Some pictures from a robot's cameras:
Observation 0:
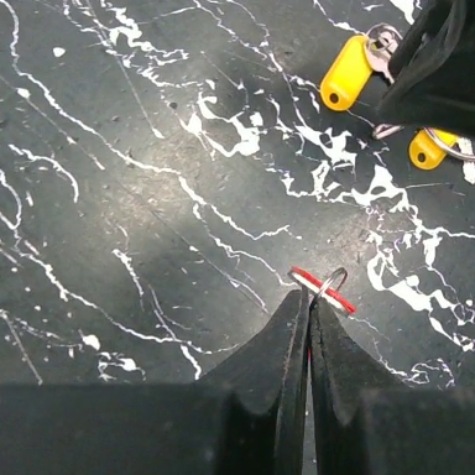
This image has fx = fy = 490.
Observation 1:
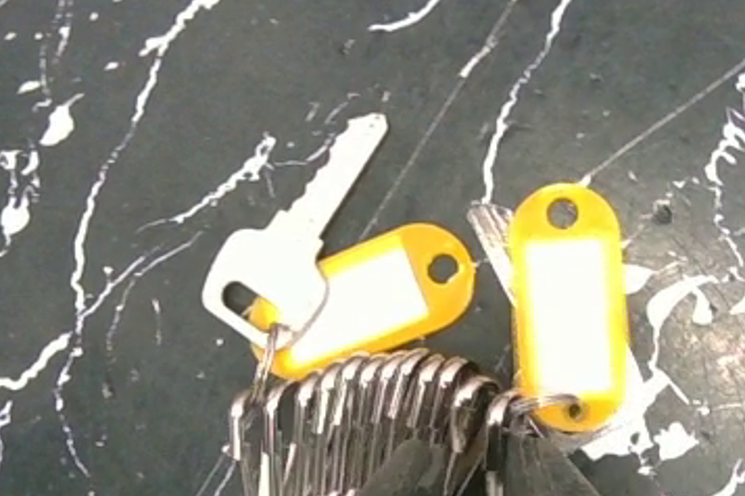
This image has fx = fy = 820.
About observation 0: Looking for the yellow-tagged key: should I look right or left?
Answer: right
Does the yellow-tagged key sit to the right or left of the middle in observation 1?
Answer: right
